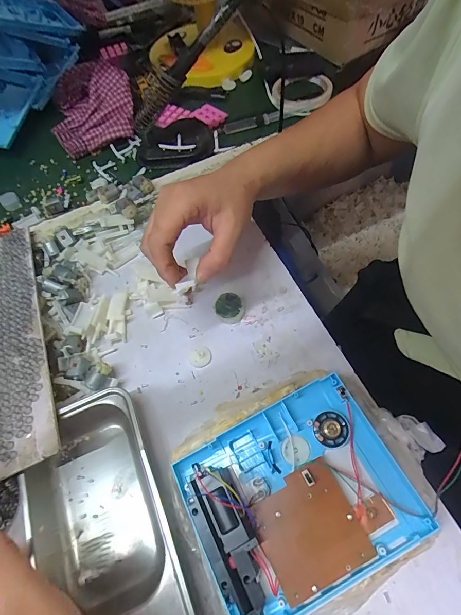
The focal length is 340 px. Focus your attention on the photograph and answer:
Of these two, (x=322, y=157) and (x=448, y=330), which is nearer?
(x=448, y=330)

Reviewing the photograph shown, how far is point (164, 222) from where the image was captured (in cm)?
27.1

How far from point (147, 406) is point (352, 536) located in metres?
0.21

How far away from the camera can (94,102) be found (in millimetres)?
547

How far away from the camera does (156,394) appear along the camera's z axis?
36.0 centimetres

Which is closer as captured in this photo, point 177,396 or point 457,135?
point 457,135

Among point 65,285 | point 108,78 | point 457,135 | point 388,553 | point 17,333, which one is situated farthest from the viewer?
point 108,78

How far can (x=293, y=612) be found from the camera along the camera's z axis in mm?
239

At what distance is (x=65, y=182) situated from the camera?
0.52m

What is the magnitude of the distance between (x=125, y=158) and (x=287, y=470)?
490 mm

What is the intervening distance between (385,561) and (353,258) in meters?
0.88

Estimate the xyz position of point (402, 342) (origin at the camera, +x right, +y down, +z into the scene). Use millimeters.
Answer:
(198, 40, 393)

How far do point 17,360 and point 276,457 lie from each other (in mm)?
265

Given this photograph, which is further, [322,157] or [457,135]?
[322,157]

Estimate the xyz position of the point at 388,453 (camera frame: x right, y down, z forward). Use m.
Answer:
(0.129, 0.119, 0.279)

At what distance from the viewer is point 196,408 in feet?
1.15

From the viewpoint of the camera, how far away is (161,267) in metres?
0.28

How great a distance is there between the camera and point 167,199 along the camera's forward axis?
0.28m

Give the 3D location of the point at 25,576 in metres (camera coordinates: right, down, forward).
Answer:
(-0.119, 0.157, 0.199)

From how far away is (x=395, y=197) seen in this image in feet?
3.41

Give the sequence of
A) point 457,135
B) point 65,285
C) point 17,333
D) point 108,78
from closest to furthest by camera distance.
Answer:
point 457,135 < point 17,333 < point 65,285 < point 108,78

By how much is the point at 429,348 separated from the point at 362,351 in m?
0.08

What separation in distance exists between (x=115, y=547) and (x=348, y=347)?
32.8 centimetres
